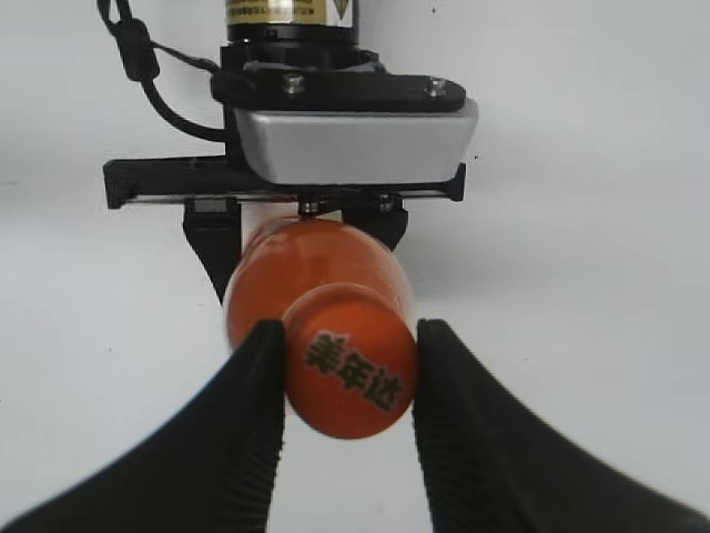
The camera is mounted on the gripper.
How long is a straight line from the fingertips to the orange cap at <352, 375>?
1.4 centimeters
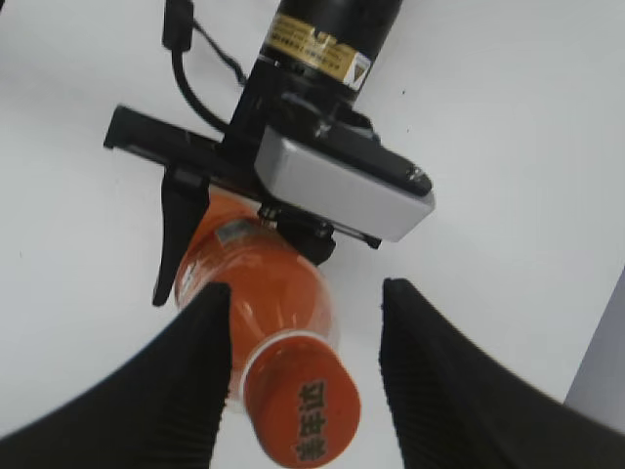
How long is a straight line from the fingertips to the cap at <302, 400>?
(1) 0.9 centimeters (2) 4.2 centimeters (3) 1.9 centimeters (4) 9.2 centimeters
(3) 1.9 centimeters
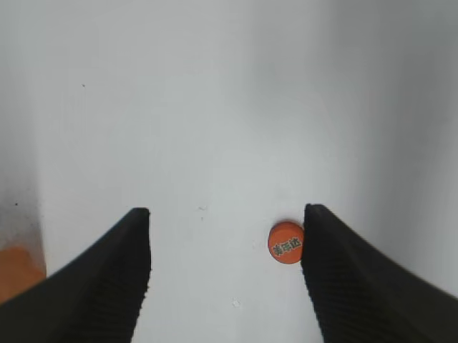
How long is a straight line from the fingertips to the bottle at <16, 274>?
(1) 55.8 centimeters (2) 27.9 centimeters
(2) 27.9 centimeters
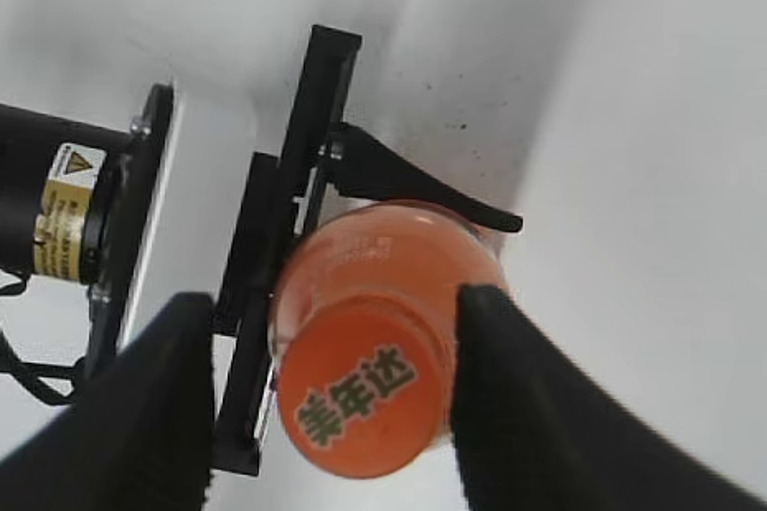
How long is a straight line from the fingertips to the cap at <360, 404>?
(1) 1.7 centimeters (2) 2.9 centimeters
(1) 1.7 centimeters
